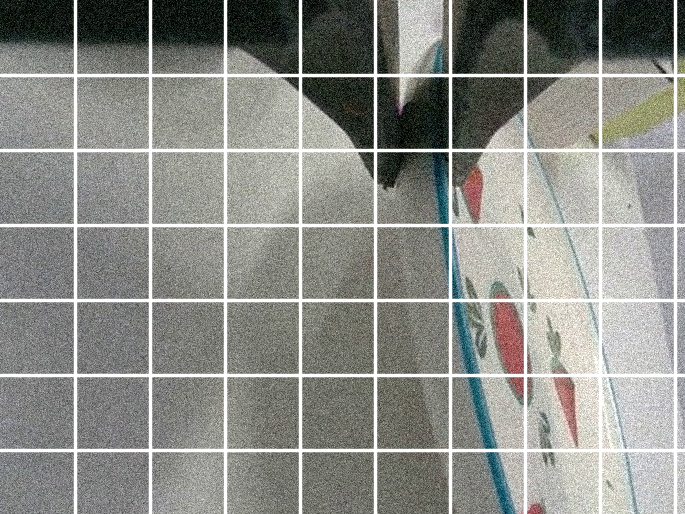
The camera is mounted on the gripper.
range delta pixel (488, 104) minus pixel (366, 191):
-16 cm.
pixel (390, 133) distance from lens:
11 cm.
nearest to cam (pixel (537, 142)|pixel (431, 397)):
Pixel (431, 397).
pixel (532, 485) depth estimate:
16 cm.
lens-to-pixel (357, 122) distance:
10 cm.
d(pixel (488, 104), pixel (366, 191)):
16 cm.
